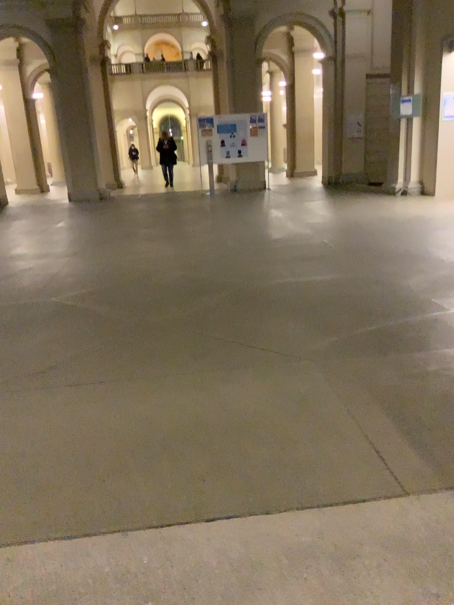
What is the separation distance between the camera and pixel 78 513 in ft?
4.88

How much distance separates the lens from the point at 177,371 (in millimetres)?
2445

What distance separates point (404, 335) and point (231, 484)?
152 centimetres

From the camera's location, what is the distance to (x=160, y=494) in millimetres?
1552

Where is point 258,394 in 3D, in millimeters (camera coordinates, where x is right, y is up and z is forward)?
(137, -427, 2164)

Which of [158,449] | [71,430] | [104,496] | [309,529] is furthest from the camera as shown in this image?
[71,430]

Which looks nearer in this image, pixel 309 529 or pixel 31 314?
pixel 309 529

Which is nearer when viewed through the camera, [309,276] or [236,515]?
[236,515]

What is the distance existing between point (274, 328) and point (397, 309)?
82 cm

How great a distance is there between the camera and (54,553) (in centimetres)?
134

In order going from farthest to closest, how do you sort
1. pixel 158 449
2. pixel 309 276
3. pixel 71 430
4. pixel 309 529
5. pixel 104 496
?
pixel 309 276, pixel 71 430, pixel 158 449, pixel 104 496, pixel 309 529

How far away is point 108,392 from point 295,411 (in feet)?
2.77

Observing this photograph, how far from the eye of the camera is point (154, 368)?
2484 millimetres

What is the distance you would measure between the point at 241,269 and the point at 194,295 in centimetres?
81

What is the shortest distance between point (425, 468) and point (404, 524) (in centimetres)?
28

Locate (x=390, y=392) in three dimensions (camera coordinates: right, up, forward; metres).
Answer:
(0.69, -0.40, 2.10)

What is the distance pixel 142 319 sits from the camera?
3234mm

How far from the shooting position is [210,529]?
1.39 m

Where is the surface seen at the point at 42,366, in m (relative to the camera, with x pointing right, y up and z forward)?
(-0.94, -0.36, 2.58)

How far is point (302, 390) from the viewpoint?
2.18 meters

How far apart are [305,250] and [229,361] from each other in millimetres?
2700

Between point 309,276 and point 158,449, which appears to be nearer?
point 158,449

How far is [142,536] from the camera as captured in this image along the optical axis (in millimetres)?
1380
